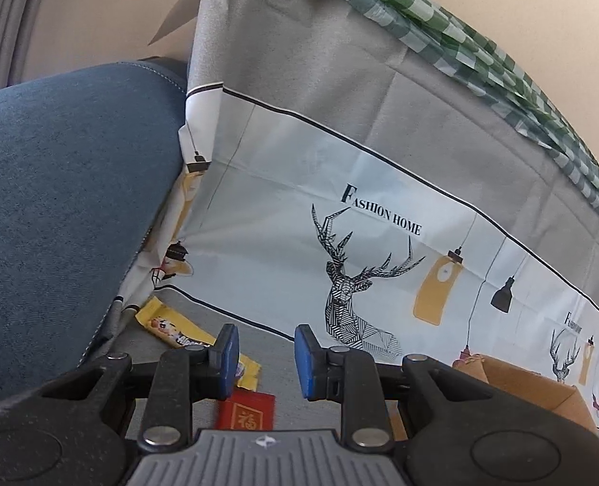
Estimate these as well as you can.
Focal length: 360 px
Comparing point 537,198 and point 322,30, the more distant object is point 537,198.
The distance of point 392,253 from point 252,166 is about 22.6 cm.
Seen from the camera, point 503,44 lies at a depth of 56.4 cm.
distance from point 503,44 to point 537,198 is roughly 32.9 cm
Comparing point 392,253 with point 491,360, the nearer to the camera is point 491,360.
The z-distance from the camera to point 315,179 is 46.9 cm.
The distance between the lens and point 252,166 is 44.5 cm.
